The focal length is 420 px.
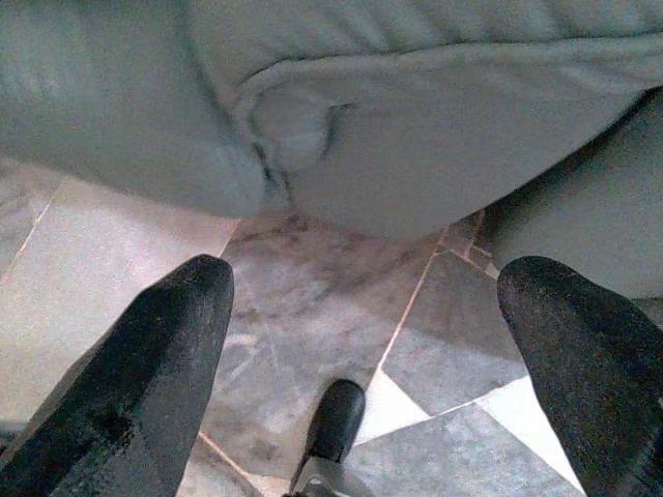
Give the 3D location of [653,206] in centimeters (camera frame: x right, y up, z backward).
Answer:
(19.2, 2.2, -24.6)

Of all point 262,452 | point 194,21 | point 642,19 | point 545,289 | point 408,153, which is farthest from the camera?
point 262,452

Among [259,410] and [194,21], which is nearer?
[194,21]

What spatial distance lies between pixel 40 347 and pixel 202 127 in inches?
24.06

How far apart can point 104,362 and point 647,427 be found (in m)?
0.077

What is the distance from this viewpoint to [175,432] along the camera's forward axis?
0.068 meters

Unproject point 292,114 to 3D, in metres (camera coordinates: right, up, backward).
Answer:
(-0.019, 0.063, -0.204)

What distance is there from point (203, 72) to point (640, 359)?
0.227 meters

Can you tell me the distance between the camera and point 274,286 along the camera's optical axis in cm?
65.3

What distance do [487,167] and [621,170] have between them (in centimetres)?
7.5

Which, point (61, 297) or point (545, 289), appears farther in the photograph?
point (61, 297)

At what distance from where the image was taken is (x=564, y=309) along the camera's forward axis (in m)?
0.076

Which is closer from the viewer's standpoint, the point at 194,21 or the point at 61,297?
the point at 194,21

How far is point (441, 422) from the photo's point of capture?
610mm

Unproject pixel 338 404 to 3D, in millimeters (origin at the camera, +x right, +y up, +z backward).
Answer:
(11, -235, -607)

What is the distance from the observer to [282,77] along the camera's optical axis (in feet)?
0.561

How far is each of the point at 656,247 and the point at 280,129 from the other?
0.278 meters

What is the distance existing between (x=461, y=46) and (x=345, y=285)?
523mm

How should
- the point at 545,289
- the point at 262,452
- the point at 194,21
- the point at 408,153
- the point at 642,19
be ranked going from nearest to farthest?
1. the point at 545,289
2. the point at 642,19
3. the point at 194,21
4. the point at 408,153
5. the point at 262,452

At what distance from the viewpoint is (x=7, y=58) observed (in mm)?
257

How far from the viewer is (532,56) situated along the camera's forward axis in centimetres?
13.7

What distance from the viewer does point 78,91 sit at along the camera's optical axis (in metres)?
0.257

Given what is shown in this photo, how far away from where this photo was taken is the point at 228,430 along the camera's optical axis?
0.624 m
